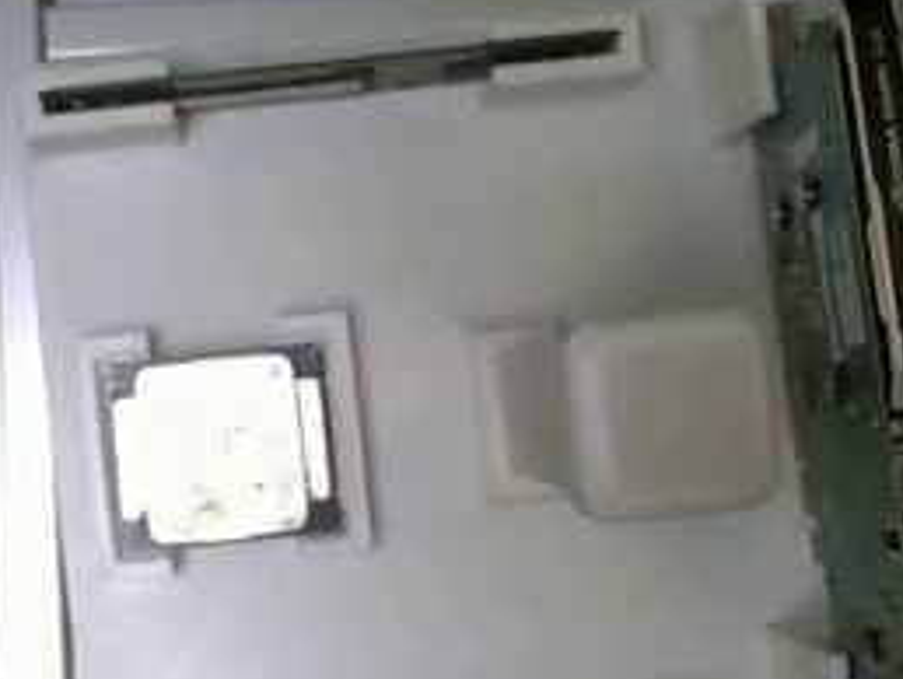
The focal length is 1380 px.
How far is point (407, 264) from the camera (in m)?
0.338
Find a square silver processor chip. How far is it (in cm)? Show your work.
Position in the image: (222, 456)
Opposite edges: (113, 461), (328, 439)
Apparent size = sqrt((328 - 113)**2 + (461 - 439)**2) = 216 px
Actual size ~ 5.1 cm
Distance from the camera = focal length * actual size / apparent size = 1380 * 5.1 / 216 = 32.6 cm
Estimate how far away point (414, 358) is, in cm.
33.6
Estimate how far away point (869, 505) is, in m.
0.277
